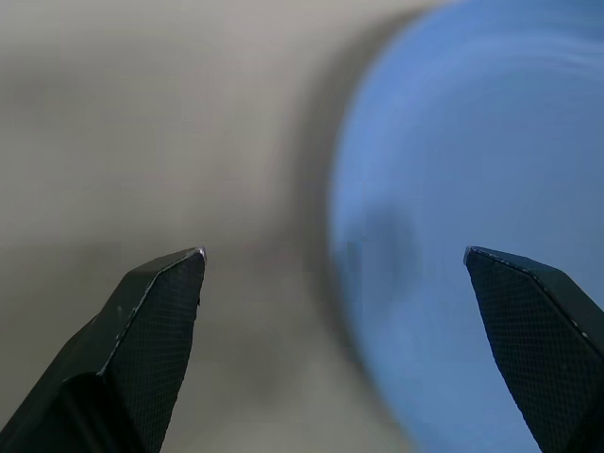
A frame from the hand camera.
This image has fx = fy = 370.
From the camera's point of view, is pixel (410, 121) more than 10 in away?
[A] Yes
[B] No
[B]
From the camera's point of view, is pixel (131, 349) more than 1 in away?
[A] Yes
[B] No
[A]
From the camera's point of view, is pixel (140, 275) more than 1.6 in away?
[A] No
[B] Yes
[B]
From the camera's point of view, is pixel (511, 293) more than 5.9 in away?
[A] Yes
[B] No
[B]
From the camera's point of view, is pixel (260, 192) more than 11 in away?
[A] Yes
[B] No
[B]
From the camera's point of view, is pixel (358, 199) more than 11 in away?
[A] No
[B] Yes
[A]
